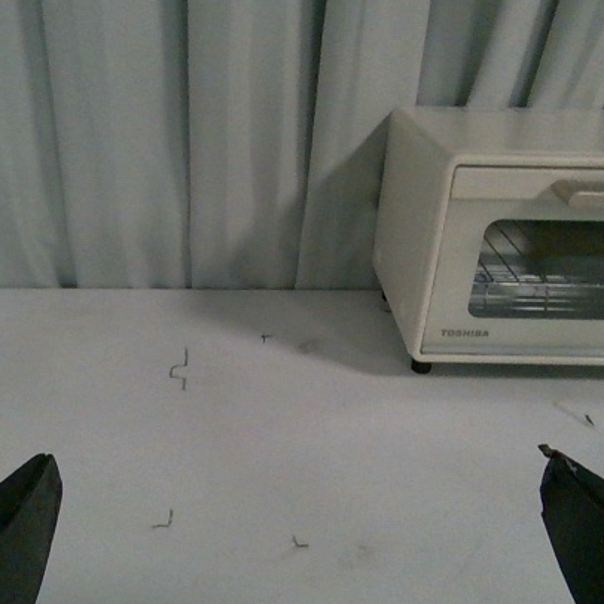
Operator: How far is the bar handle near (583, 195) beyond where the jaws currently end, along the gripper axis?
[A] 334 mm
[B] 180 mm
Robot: A
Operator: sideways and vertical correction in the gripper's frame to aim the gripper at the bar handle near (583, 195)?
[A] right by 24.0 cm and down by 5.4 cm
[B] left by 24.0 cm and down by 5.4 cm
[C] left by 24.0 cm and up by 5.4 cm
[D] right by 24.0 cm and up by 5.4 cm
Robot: A
